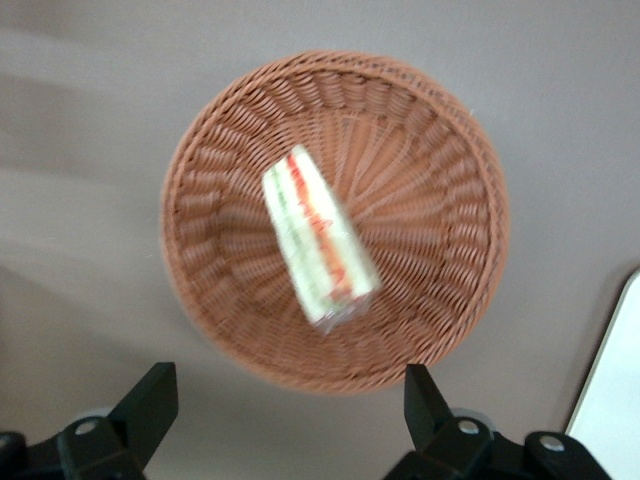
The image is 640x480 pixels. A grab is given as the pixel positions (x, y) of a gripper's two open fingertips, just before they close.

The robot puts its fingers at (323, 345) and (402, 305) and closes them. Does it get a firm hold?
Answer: No

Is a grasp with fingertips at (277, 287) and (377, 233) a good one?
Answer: Yes

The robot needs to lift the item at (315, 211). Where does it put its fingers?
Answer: [[270, 253], [353, 204]]

